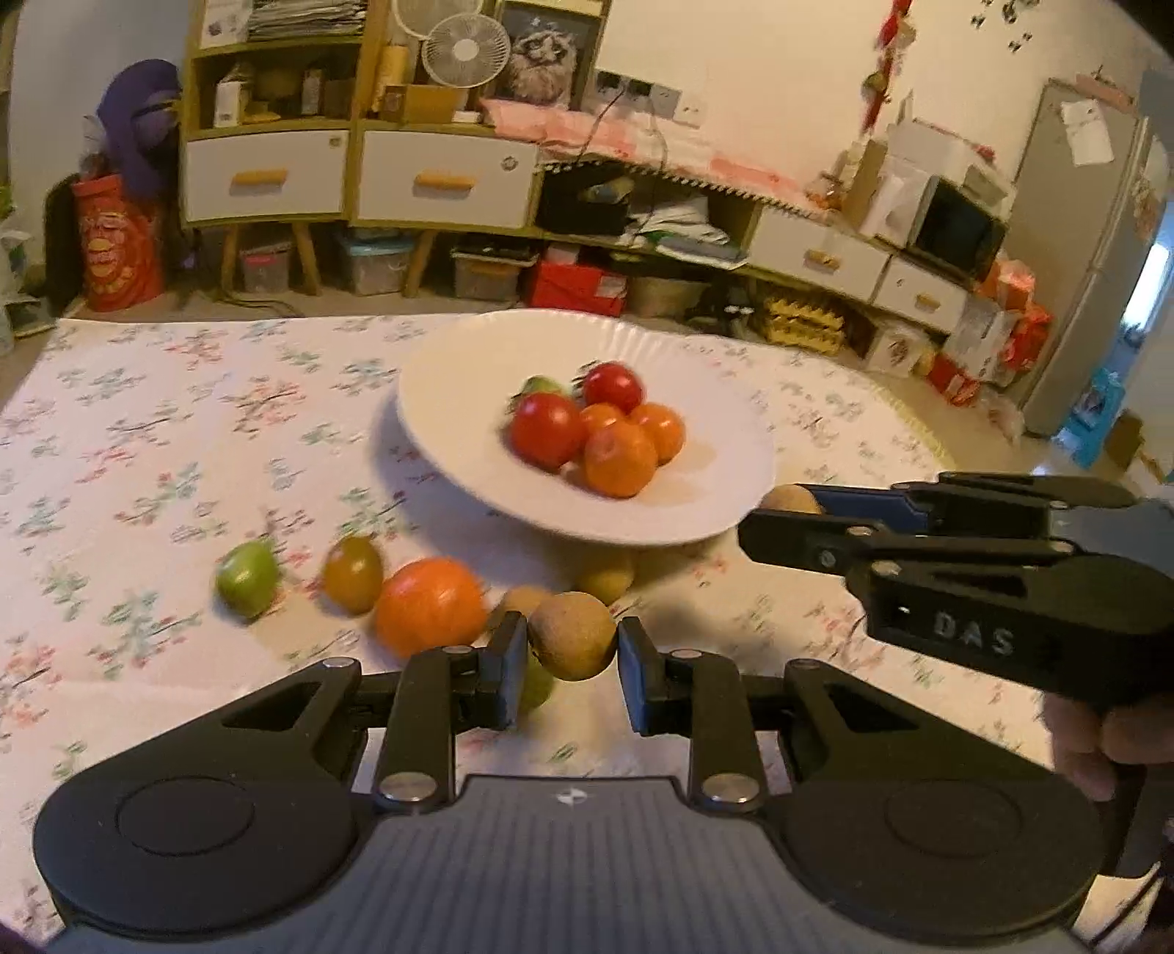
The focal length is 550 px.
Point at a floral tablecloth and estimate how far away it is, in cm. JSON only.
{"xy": [111, 456], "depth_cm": 23.2}
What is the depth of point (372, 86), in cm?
82.1
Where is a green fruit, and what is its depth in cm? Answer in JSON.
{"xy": [248, 577], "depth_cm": 19.1}
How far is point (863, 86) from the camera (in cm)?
109.7
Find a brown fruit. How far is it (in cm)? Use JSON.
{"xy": [573, 635], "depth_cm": 14.4}
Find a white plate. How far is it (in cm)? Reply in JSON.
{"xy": [456, 470], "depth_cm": 23.5}
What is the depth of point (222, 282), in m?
0.992
